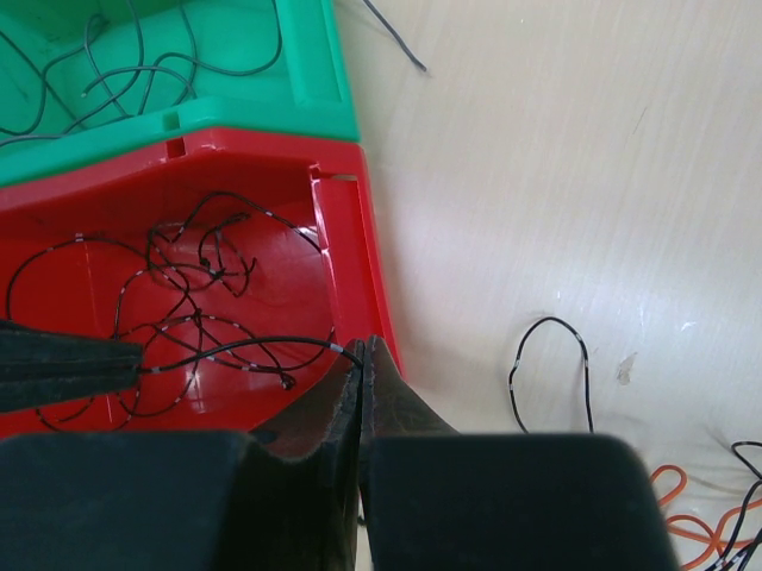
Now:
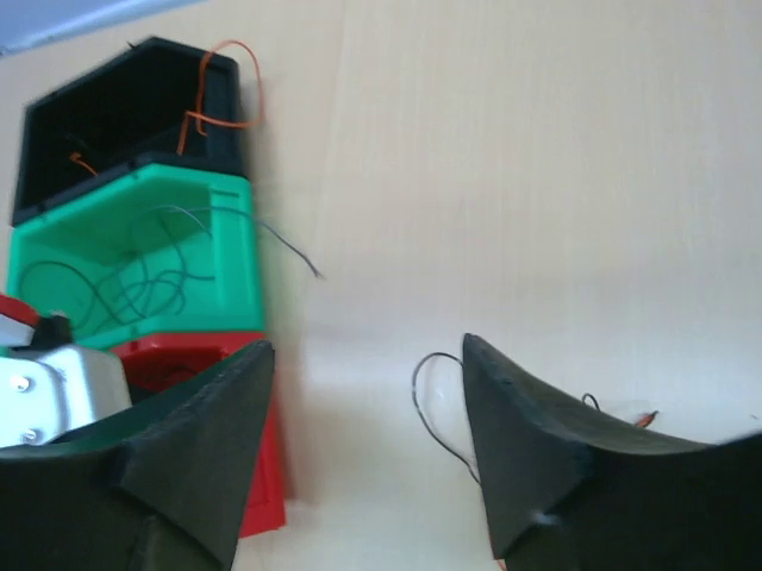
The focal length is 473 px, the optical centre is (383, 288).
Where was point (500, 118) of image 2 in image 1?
out of view
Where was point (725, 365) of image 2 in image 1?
out of view
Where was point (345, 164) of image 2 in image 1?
out of view
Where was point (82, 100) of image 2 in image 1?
out of view
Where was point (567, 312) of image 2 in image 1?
[745, 317]
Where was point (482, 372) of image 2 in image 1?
on the gripper
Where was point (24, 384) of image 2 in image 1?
out of view
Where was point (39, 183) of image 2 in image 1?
out of view
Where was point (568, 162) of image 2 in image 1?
out of view
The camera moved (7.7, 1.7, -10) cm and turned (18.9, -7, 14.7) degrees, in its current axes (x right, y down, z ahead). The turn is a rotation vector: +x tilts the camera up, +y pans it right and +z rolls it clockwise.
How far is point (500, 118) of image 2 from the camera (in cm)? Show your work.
Same point in image 1: out of view, so can't triangulate
Estimated depth ≈ 32.2 cm
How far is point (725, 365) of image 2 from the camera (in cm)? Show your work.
Same point in image 1: out of view, so can't triangulate
Estimated depth ≈ 23.8 cm
